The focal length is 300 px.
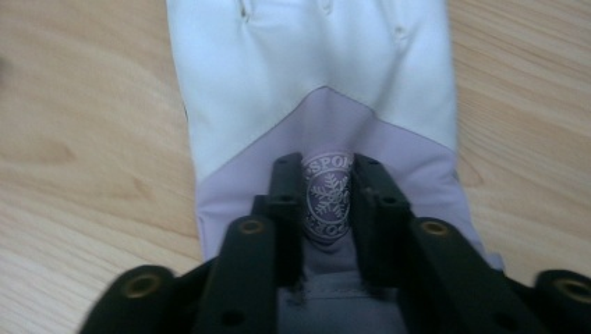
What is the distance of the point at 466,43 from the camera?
15.2 cm

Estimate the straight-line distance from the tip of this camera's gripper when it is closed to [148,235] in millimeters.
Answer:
70

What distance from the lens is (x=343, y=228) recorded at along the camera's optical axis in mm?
96

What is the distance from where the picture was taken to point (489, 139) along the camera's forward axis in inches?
5.39

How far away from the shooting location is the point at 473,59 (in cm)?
14.9

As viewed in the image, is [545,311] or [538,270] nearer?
[545,311]

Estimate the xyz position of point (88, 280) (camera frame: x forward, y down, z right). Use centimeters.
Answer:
(11.4, 4.3, -7.8)

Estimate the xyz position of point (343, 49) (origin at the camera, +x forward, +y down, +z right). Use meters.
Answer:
(0.099, -0.039, 0.016)

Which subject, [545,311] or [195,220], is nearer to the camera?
[545,311]

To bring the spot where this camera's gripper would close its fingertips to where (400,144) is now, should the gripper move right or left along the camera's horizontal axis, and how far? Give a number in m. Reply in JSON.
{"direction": "right", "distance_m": 0.031}

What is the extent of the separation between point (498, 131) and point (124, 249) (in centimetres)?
16.9

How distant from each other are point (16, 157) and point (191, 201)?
7.7 cm

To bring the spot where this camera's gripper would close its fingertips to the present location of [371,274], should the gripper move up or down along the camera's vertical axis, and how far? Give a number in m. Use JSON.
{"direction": "down", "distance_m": 0.019}

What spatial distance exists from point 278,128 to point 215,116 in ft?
0.067

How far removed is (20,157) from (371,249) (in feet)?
0.478

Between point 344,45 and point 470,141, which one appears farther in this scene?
point 470,141

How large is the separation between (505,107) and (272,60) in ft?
0.381

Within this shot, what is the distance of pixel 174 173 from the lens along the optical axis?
127mm

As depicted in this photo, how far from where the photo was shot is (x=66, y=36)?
0.144 m

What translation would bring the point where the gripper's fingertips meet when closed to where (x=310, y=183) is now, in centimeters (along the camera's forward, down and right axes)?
(-1.6, -0.3, -0.4)

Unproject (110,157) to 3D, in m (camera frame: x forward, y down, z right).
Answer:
(0.128, -0.004, -0.078)

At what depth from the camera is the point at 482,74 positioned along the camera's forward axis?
0.147 meters

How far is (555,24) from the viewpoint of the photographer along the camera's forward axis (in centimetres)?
15.7

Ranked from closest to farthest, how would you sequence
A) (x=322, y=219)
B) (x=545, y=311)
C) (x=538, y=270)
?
(x=545, y=311)
(x=322, y=219)
(x=538, y=270)

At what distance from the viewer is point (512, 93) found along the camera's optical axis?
144mm

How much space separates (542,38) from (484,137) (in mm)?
69

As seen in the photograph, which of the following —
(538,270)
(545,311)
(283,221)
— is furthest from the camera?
(538,270)
